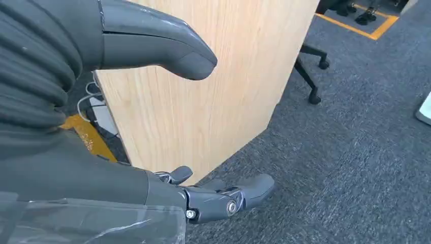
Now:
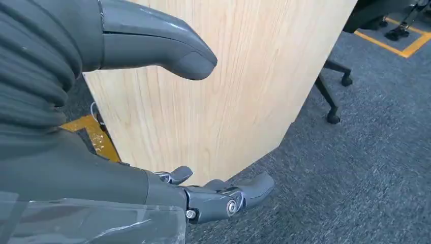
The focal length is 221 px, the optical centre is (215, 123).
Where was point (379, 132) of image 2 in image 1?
[357, 108]
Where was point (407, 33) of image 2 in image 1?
[375, 17]
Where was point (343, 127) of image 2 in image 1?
[324, 107]
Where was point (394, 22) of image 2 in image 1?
[361, 7]
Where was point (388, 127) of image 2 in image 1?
[364, 103]
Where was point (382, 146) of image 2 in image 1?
[361, 121]
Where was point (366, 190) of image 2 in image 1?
[349, 161]
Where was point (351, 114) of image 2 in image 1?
[331, 94]
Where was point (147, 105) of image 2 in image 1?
[145, 83]
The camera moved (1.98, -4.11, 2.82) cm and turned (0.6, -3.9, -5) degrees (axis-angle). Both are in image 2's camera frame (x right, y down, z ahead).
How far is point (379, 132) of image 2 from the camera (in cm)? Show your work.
Match in image 1: (357, 108)
Lens distortion: small
Corrected for the turn = (357, 108) rotated by (-0.6, 3.9, 5) degrees = (380, 123)
Parallax in y = 123 - 132 = -9 px, too small to triangulate
Depth by eye ≈ 108.5 cm
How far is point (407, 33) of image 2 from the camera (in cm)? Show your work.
Match in image 1: (375, 17)
Lens distortion: small
Corrected for the turn = (375, 17) rotated by (-0.6, 3.9, 5) degrees = (407, 30)
Parallax in y = 30 - 33 = -3 px, too small to triangulate
Depth by eye ≈ 197.2 cm
